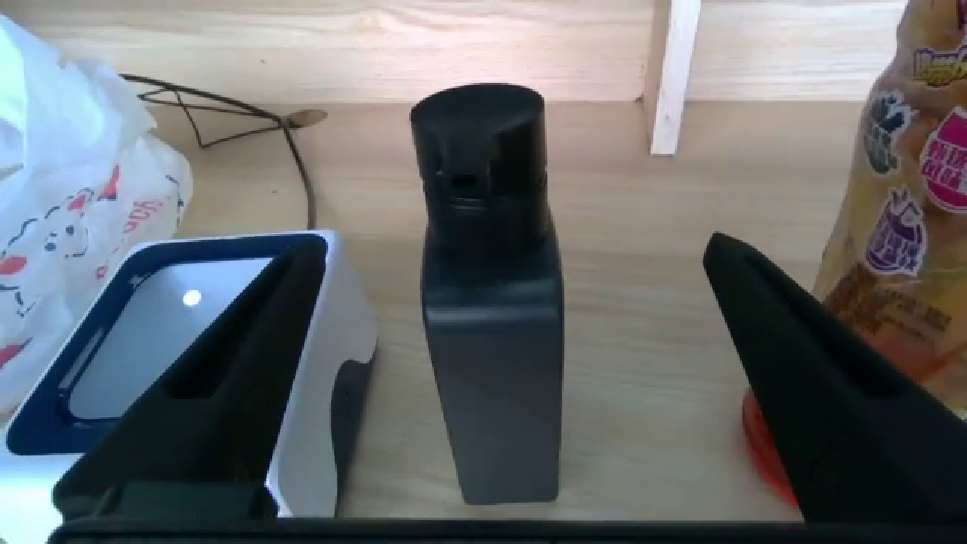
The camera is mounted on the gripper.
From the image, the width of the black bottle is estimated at 0.034 metres.
